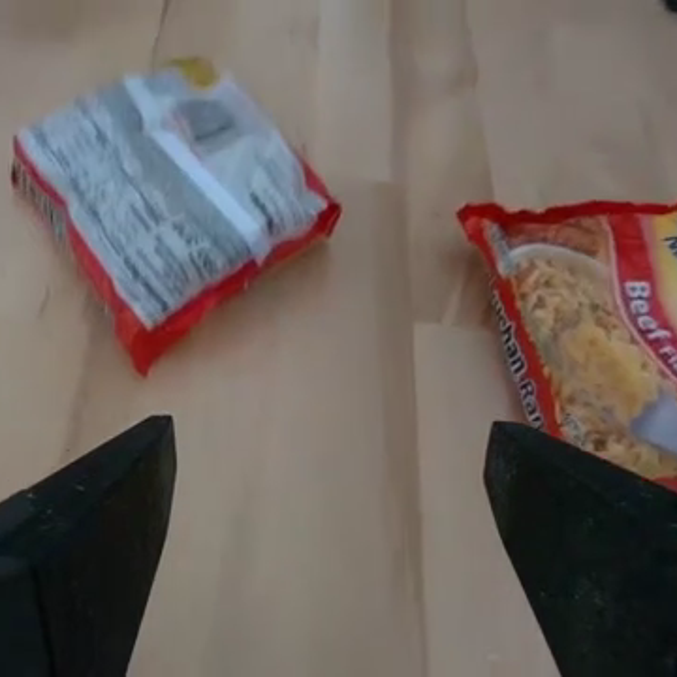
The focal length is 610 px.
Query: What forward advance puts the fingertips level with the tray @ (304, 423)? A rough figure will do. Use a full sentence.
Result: This photo doesn't show any tray.
Query: At which pixel can you see a silver-red packet, and how far away, in cm?
Result: (172, 179), 25 centimeters
Query: Point to an orange-red packet, then give the depth in cm.
Result: (657, 352), 22 centimeters
